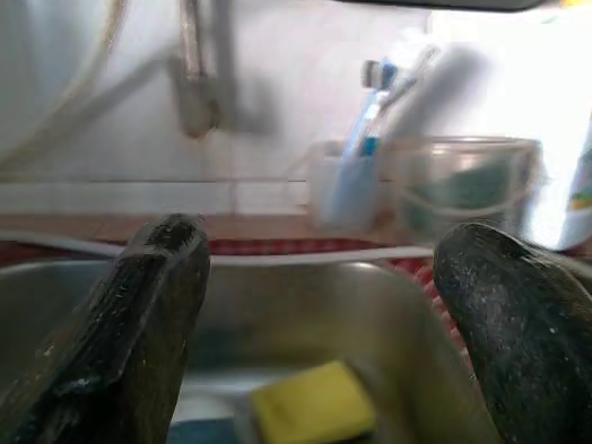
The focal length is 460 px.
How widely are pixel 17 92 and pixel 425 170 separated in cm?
38.3

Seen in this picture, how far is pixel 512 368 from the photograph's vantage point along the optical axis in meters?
0.074

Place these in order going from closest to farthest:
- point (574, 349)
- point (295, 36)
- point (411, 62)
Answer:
point (574, 349) < point (411, 62) < point (295, 36)

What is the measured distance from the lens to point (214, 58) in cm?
42.5

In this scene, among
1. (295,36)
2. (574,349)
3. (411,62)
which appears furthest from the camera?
(295,36)

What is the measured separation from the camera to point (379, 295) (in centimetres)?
40.3

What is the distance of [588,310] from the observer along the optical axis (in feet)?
0.220

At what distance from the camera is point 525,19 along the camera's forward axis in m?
0.426

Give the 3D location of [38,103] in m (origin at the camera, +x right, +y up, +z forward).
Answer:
(-0.247, 0.114, 0.429)

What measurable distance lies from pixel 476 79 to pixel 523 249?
16.23 inches

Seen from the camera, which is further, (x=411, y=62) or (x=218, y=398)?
(x=218, y=398)

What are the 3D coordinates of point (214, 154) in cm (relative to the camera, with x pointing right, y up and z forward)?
(-8.3, 6.9, 46.0)

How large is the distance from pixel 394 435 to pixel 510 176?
0.235m

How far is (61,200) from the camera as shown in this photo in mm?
466

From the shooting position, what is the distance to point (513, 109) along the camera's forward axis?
0.413 m

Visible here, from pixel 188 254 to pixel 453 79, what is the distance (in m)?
0.424

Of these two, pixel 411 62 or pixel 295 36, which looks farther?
pixel 295 36

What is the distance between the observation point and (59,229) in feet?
1.436

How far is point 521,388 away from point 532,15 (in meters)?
0.456

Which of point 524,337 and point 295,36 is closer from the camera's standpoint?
point 524,337

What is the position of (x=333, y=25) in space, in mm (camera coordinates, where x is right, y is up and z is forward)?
(35, 185, 420)

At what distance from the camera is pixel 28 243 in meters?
0.405
